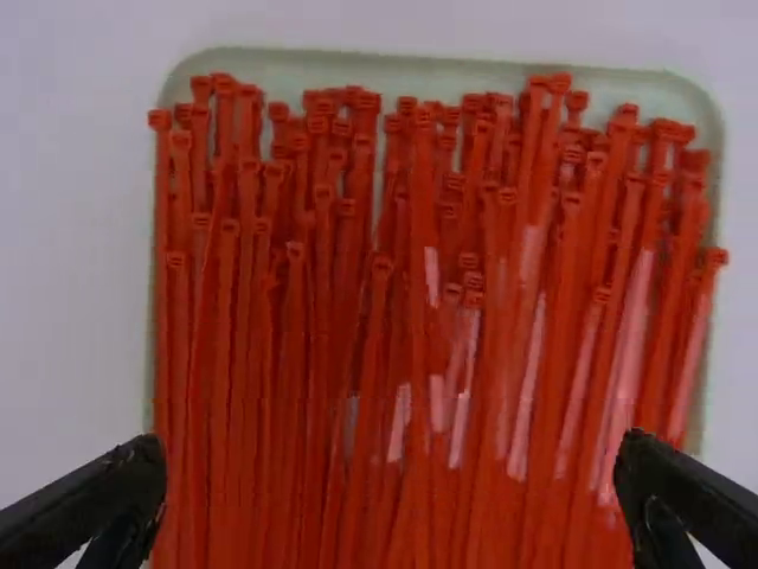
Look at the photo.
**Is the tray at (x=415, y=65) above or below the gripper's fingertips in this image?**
above

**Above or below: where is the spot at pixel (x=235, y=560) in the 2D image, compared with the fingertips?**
below

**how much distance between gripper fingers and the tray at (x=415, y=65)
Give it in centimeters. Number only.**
18.7

